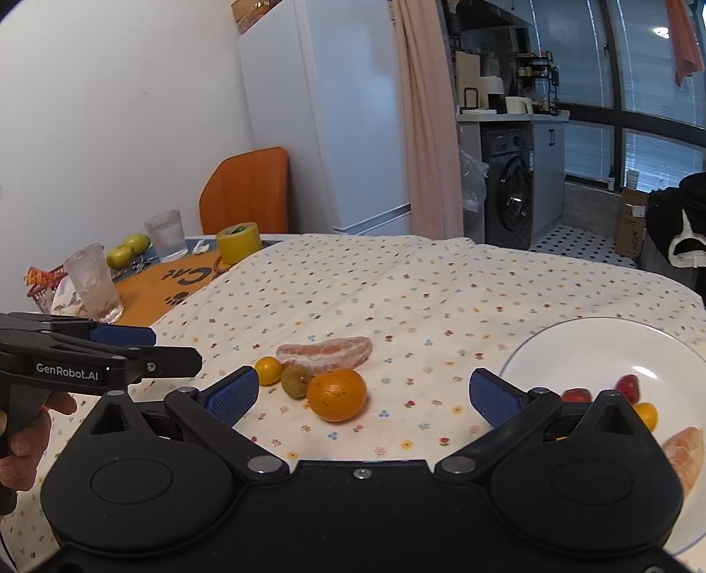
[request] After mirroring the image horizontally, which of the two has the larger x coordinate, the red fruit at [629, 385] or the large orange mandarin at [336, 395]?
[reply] The large orange mandarin
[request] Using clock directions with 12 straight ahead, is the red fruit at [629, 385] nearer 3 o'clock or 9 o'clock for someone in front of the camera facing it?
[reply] 9 o'clock
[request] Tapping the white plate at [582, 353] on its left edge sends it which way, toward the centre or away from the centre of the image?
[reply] Away from the centre
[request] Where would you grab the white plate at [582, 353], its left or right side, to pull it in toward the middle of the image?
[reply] Left
